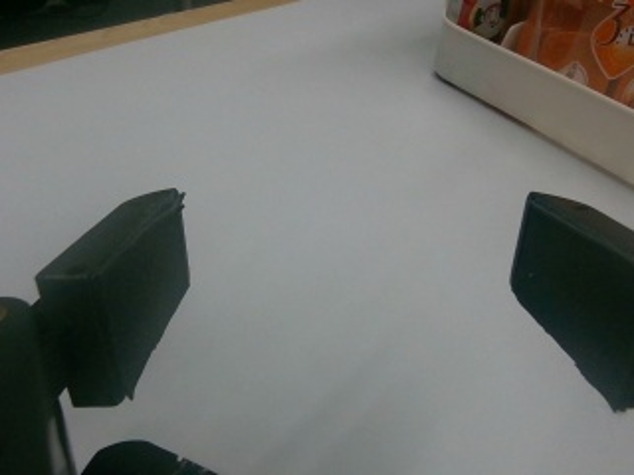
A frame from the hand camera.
| the white sheet seen at (329, 228) depth value | 0.244 m |
| the spot at pixel (308, 238) camera distance | 0.237 m |
| the spot at pixel (203, 224) distance from viewpoint | 0.235 m |
| closer: the spot at pixel (393, 278) or the spot at pixel (298, 347) | the spot at pixel (298, 347) |
| the spot at pixel (129, 111) camera depth | 0.296 m |
| d(the spot at pixel (203, 224), the white sheet seen at (329, 228)) | 0.070 m |
